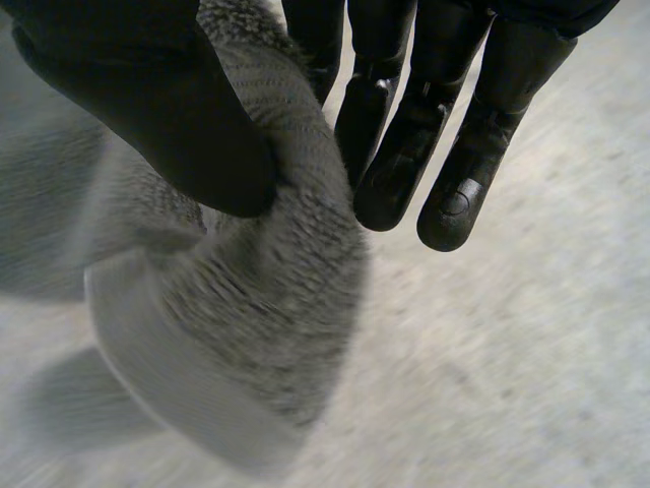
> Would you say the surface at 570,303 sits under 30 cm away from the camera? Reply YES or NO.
NO
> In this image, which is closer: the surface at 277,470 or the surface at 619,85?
surface at 277,470
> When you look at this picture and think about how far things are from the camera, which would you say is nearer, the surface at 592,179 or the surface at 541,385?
surface at 541,385
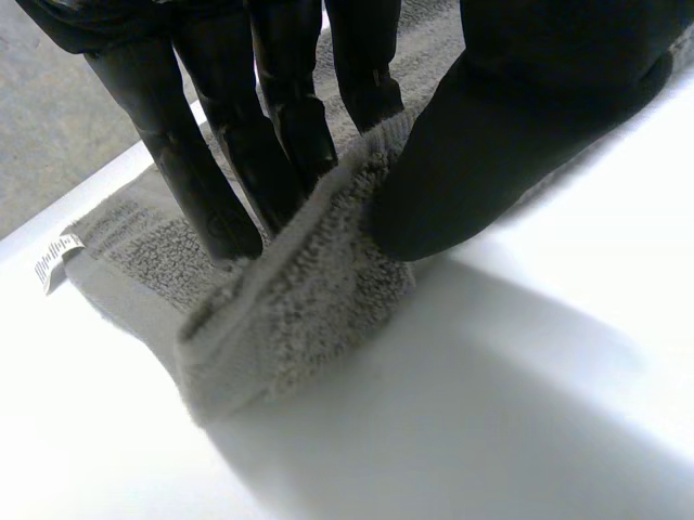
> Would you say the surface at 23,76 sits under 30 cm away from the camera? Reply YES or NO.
NO
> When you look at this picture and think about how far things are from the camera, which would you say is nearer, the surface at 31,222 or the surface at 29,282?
surface at 29,282
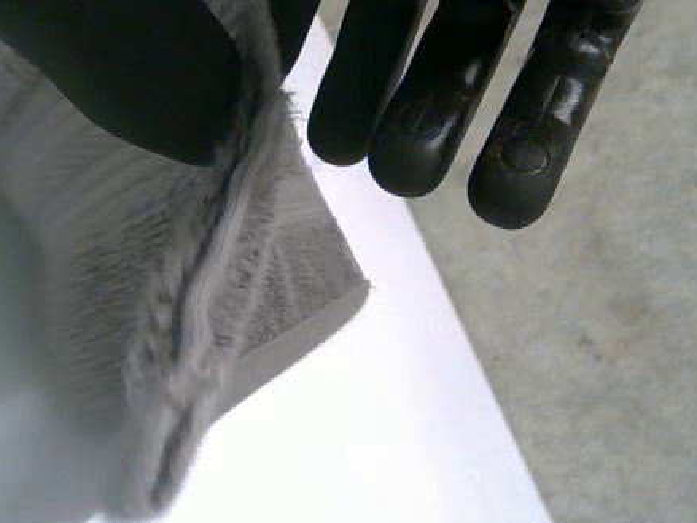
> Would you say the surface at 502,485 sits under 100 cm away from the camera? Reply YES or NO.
YES
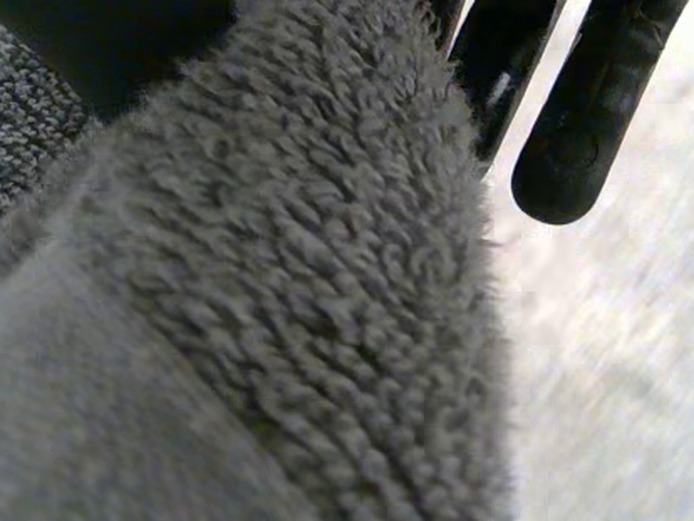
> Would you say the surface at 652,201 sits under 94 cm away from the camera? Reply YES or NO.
YES
